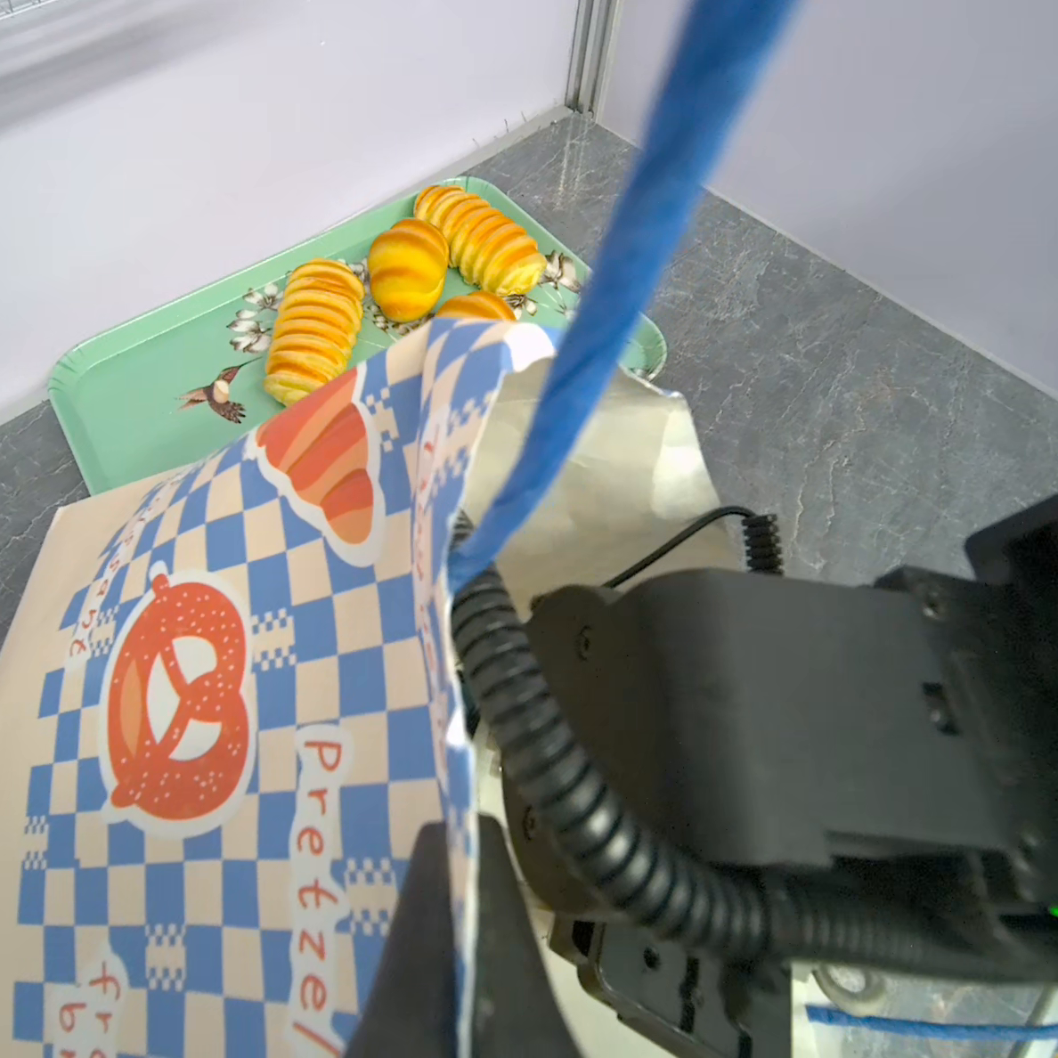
**Question:** To centre the checkered paper bag at x=215, y=755 in a zoomed-in view, which direction should the view window pan, right or left?
**Answer:** Left.

**Question:** Assuming grippers parked at each side edge of the image and the closer one picks things up, will the right gripper pick up the checkered paper bag at x=215, y=755?
**Answer:** No.

